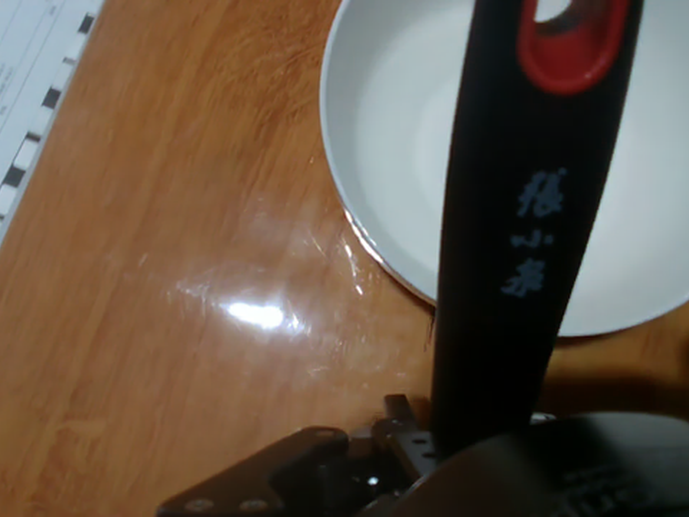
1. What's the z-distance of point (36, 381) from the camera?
32.6cm.
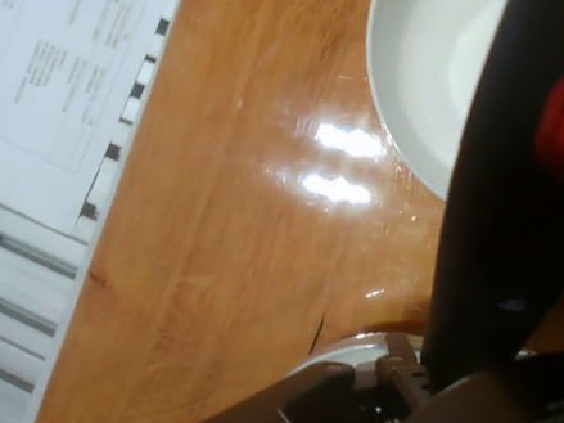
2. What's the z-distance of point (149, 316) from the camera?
41.4cm.
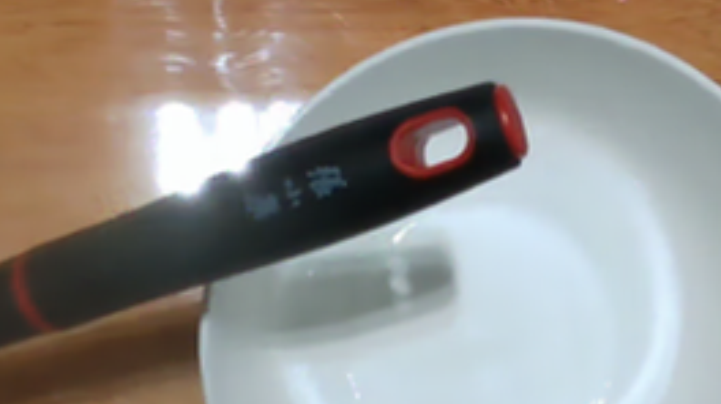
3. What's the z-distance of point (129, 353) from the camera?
41.8cm.
